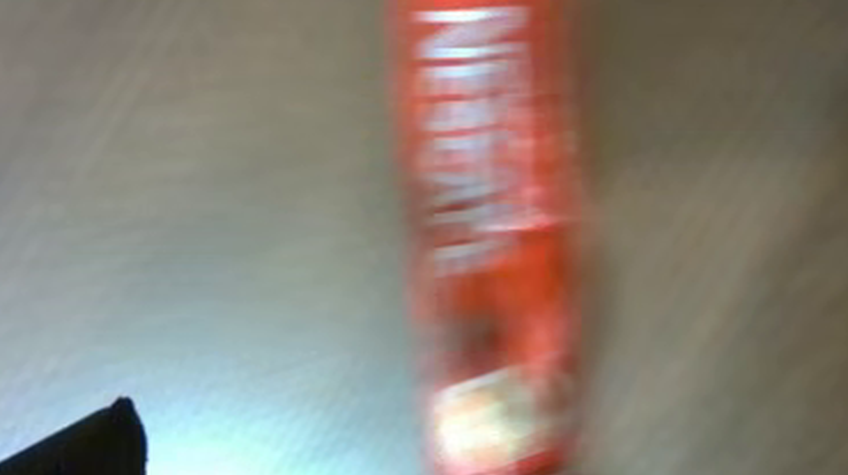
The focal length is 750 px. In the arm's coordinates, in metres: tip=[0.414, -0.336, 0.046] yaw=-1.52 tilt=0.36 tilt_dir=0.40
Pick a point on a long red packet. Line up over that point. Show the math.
Long red packet: pixel (472, 200)
Going straight down, the gripper lands at: (533, 336)
Offset right in the image: about -0.011 m
Offset up in the image: about 0.027 m
Image right, in the arm's axes = (cos(yaw), sin(yaw)) = (cos(-1.52), sin(-1.52)) = (0.051, -0.999)
Image up, in the arm's axes = (-sin(yaw), cos(yaw)) = (0.999, 0.051)
Move = offset right * image right + offset up * image up = -0.011 * (0.051, -0.999) + 0.027 * (0.999, 0.051) = (0.026, 0.012) m
Target = tip + move = (0.414, -0.336) + (0.026, 0.012) = (0.440, -0.324) m
Length of the move = sqrt(0.026^2 + 0.012^2) = 0.029 m
Lined up to begin with (within 0.02 m)? 0.029 >= 0.02, so no
